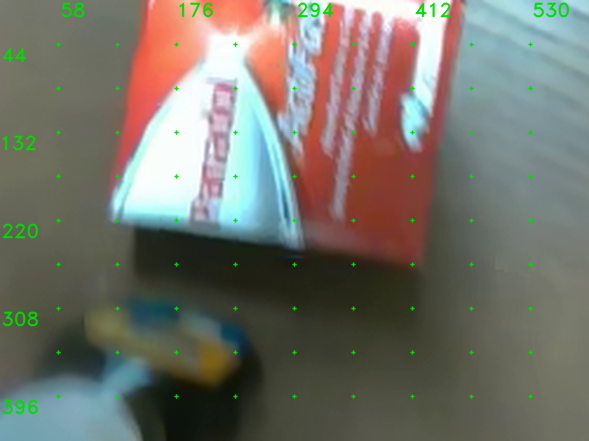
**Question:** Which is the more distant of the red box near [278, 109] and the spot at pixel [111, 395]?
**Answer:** The red box near [278, 109].

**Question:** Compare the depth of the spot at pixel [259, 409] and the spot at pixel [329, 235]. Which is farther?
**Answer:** The spot at pixel [259, 409].

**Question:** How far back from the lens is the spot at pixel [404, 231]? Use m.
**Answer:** 0.199 metres.

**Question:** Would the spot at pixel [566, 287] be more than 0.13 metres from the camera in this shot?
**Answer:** Yes.

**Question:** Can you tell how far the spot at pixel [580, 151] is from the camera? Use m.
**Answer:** 0.223 metres.

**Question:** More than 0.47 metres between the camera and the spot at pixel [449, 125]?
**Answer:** No.

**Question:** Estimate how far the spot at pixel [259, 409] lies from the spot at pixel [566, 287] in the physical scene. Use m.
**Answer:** 0.101 metres.

